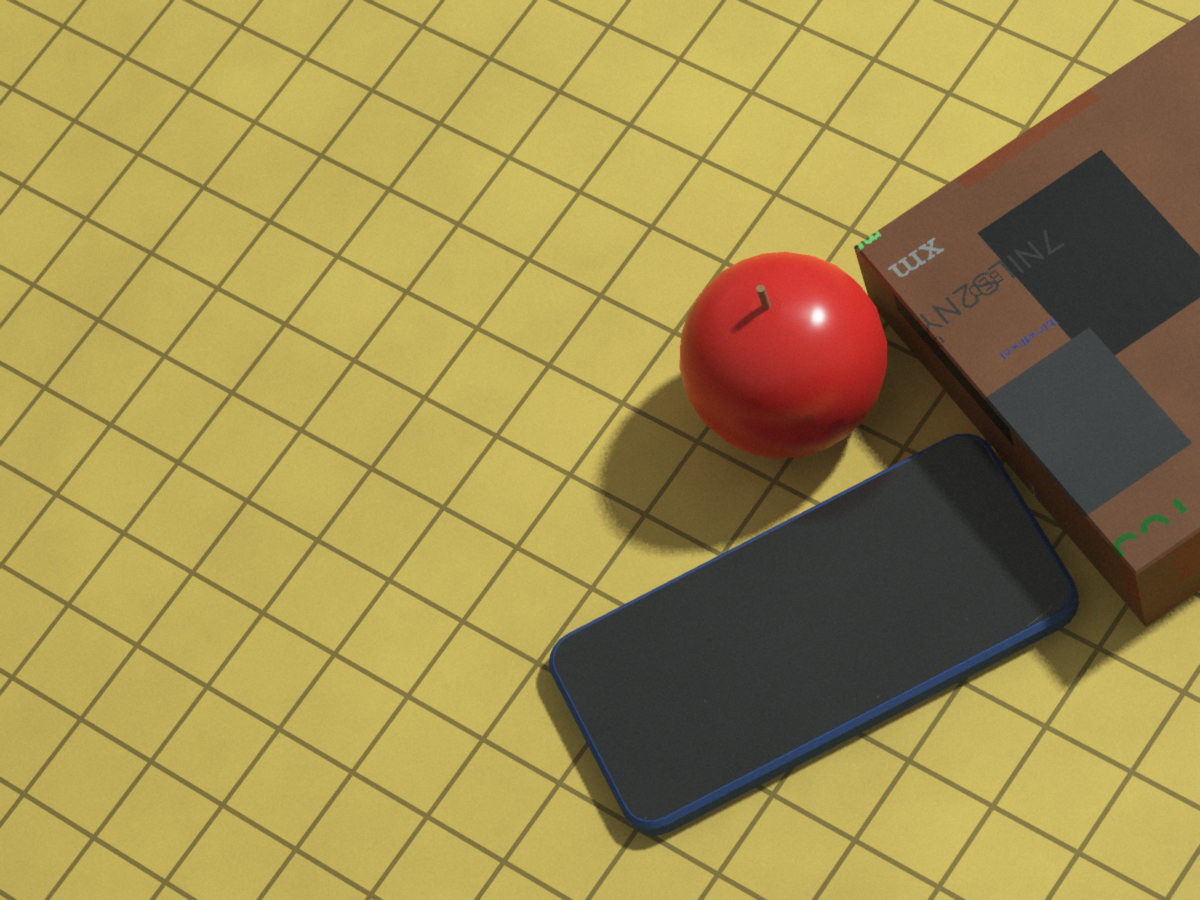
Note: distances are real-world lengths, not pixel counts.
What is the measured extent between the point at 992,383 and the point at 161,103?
1.051 feet

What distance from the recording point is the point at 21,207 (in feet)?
4.14

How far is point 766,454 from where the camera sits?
113.2 cm

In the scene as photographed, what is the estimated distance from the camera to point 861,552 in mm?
1123

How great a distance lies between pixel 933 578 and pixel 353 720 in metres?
0.18

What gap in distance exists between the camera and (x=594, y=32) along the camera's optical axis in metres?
1.25

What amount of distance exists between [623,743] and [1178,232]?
222 millimetres

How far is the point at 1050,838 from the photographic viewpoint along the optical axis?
1076 mm

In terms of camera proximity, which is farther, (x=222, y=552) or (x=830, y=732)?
(x=222, y=552)

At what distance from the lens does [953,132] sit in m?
1.20

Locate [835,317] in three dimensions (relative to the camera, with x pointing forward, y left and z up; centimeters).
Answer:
(111.3, -6.9, 3.9)

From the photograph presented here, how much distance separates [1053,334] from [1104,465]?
47 mm

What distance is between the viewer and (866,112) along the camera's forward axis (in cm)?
120.9

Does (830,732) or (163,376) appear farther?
(163,376)

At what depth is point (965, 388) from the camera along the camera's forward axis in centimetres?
112.4

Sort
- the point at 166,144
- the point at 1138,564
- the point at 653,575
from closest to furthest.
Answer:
the point at 1138,564 → the point at 653,575 → the point at 166,144

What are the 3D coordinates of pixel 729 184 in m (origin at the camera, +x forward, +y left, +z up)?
(1.206, -0.041, 0.084)

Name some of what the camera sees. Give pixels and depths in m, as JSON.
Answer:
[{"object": "phone", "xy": [811, 633], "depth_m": 1.114}]
